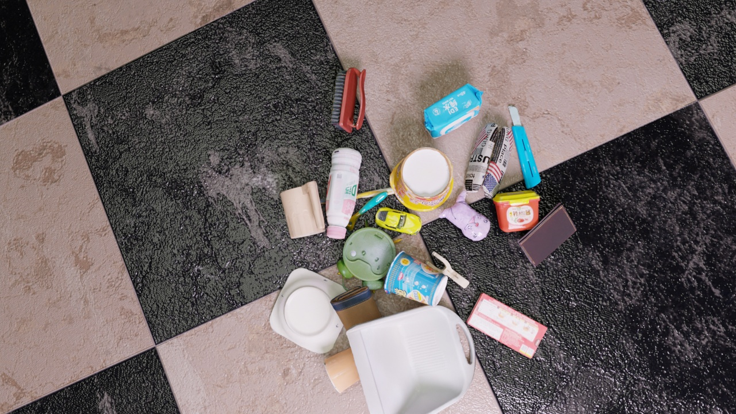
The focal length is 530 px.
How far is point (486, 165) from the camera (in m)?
1.12
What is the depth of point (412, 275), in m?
1.06
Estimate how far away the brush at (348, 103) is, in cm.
120.1
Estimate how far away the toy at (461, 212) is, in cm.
115.6
